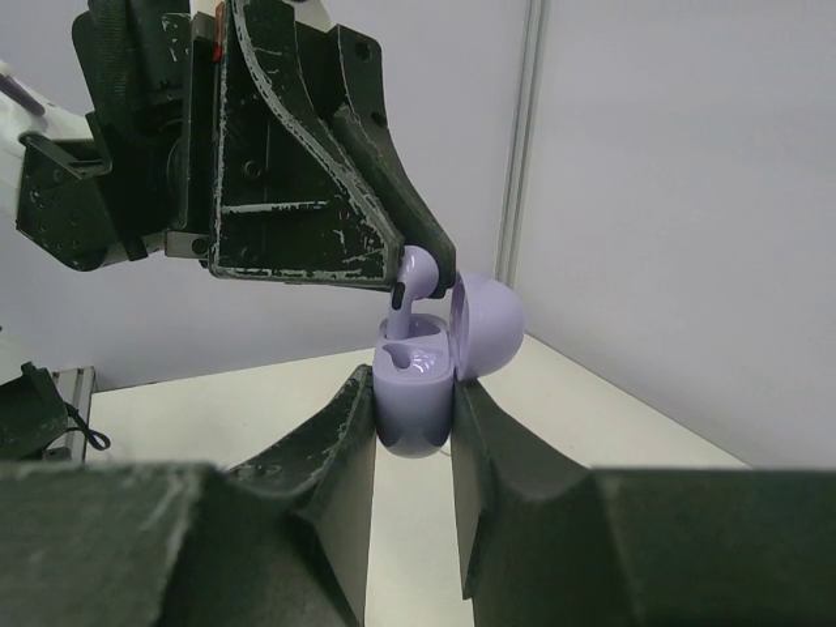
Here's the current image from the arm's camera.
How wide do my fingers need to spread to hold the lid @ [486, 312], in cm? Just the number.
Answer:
1.8
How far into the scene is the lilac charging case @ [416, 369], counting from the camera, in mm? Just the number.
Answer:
122
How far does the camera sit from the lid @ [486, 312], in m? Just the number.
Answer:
0.121
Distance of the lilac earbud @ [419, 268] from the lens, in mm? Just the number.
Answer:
137
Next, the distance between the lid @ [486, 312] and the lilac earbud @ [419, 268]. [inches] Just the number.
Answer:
1.0
